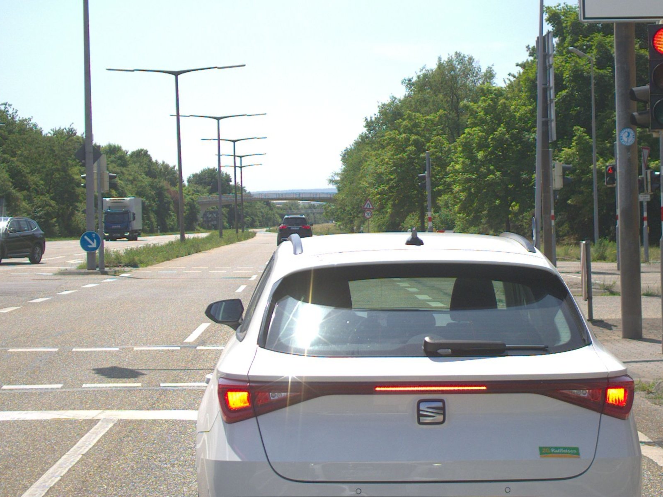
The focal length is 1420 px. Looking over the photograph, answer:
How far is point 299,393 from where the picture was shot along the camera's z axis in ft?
15.7

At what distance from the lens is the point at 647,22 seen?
16.8 m

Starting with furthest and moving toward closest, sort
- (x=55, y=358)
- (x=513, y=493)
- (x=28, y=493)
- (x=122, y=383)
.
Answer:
(x=55, y=358) → (x=122, y=383) → (x=28, y=493) → (x=513, y=493)

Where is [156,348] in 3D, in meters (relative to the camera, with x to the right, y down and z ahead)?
(-2.07, 1.17, 16.76)

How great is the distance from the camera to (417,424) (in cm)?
481

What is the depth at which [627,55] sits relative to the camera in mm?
60970

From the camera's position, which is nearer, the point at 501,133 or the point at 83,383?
the point at 83,383

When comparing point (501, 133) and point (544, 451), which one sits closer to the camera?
point (544, 451)

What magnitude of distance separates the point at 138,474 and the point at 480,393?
13.6ft

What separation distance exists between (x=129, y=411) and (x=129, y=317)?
10.6 metres

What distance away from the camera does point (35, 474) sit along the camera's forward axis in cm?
850

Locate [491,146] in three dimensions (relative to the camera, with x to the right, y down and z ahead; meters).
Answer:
(7.32, -4.63, 64.84)

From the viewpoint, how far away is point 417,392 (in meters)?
4.77

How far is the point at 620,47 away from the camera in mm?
61353

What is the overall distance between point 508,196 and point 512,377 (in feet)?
201

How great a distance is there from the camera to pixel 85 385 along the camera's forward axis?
508 inches

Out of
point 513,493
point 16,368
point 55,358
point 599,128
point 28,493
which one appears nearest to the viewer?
point 513,493

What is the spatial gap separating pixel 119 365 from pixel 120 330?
454 centimetres

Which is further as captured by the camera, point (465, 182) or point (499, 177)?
point (465, 182)

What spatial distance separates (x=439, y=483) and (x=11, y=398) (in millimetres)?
7974

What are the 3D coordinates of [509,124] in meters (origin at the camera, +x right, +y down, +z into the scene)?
(8.15, -5.65, 65.09)

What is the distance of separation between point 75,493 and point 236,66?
63.2 metres

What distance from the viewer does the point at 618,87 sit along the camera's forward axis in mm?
60319
